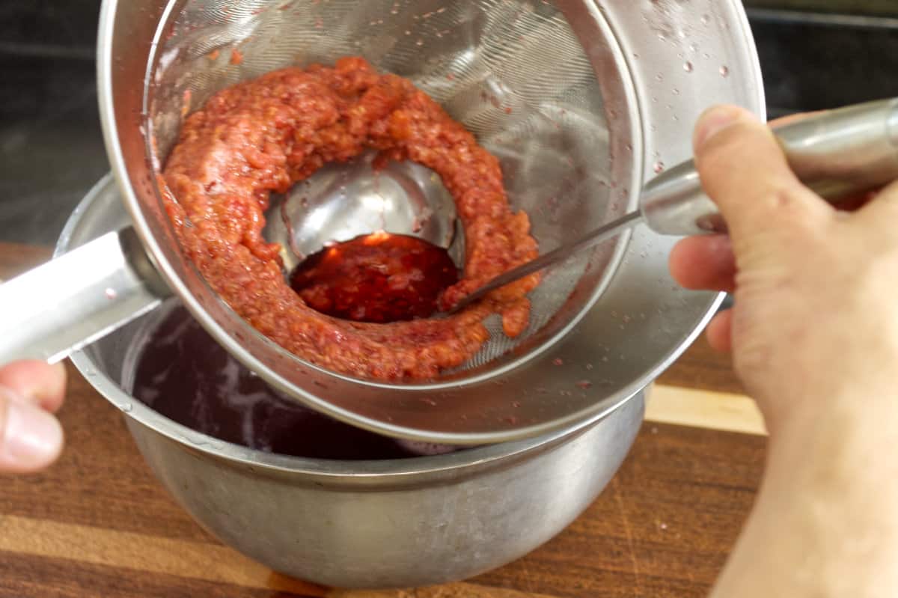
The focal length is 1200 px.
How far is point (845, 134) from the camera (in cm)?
32.2
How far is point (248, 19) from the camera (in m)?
0.481
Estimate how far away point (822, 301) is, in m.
0.310
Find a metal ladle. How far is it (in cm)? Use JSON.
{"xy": [363, 207], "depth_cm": 54.1}
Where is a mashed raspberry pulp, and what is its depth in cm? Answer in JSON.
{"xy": [292, 152], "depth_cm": 49.8}
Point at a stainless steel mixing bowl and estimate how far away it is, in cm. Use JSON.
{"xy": [371, 492], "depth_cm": 39.0}
